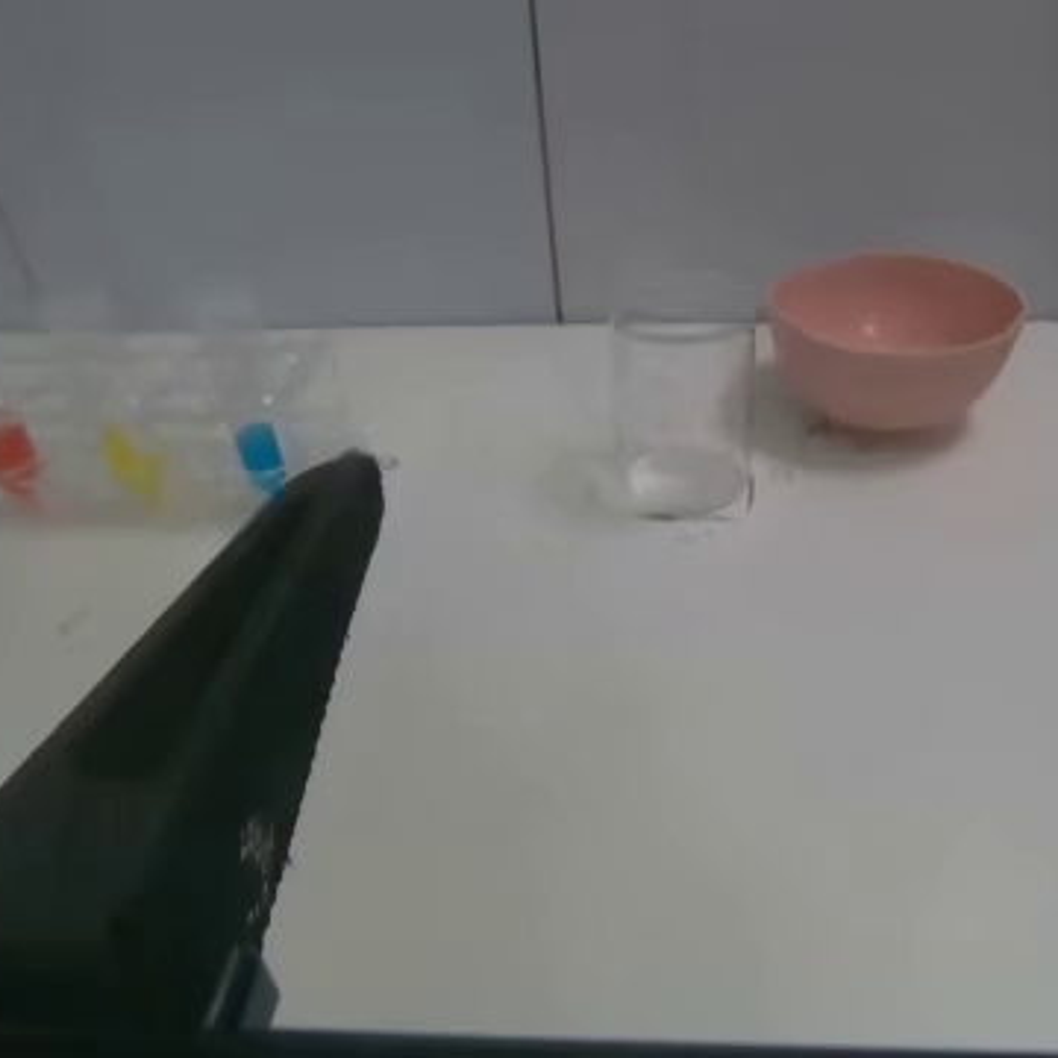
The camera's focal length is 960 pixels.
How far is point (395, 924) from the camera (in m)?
0.330
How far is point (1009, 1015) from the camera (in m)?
0.297
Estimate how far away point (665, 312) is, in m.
0.704
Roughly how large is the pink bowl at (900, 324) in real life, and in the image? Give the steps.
True size ≈ 12.6 cm
Edge pixels: (777, 342), (1012, 342)
Size in the image = 1012 - 777 = 235 px
